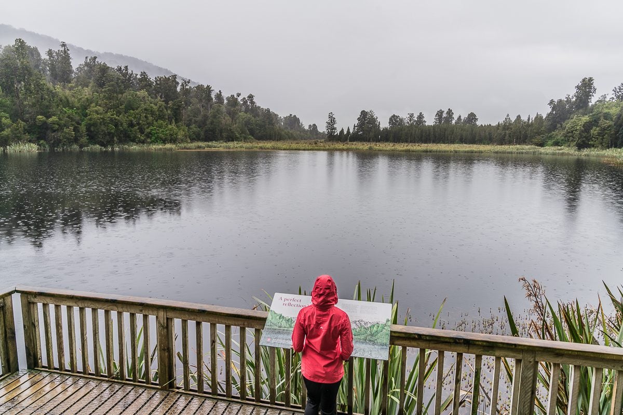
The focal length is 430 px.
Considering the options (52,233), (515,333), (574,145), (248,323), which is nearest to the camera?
(248,323)

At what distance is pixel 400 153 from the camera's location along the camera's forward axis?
67.1 metres

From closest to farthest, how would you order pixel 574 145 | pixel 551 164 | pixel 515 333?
pixel 515 333, pixel 551 164, pixel 574 145

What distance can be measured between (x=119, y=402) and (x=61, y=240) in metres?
10.9

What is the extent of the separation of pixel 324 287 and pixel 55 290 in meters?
2.25

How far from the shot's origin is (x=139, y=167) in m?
34.0

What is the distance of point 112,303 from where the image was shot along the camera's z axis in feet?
10.5

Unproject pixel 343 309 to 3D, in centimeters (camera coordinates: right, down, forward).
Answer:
(20, 64, 268)

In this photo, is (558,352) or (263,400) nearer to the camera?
(558,352)

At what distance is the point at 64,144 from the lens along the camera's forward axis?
56062 mm

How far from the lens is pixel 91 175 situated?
27.7 meters

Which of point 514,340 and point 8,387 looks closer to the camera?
point 514,340

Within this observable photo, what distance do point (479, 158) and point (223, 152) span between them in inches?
1390

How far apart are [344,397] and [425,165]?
40.9 m

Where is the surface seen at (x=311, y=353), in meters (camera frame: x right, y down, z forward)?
(0.00, 0.90, 2.64)

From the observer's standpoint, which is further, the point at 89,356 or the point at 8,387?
the point at 89,356

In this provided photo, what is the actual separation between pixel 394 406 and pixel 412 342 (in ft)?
4.11

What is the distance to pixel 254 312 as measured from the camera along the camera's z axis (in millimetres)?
2951

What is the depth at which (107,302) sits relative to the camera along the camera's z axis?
319 cm

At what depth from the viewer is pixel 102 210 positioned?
16.8 m

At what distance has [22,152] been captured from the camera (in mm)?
48594

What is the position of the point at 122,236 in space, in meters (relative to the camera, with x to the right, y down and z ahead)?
(-5.76, 0.90, 13.09)

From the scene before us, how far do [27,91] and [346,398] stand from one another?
66731mm
